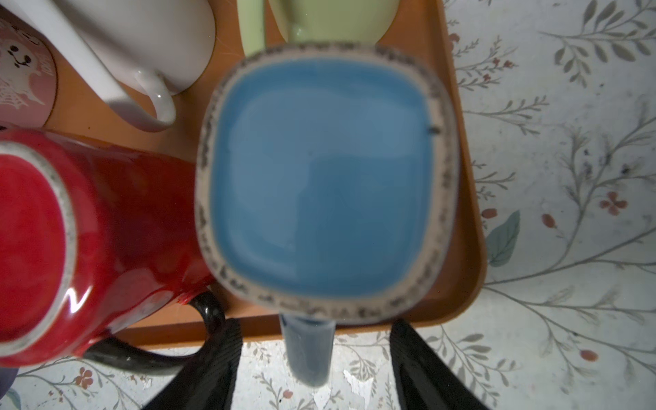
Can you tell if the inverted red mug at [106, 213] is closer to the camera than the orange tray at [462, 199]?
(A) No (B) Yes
B

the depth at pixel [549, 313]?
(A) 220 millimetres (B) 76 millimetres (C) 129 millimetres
C

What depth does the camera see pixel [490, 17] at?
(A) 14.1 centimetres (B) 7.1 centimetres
A

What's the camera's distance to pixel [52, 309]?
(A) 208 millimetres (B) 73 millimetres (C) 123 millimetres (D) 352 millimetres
B

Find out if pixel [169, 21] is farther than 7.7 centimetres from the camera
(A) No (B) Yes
B

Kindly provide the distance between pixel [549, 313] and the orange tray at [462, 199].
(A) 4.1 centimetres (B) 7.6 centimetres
B

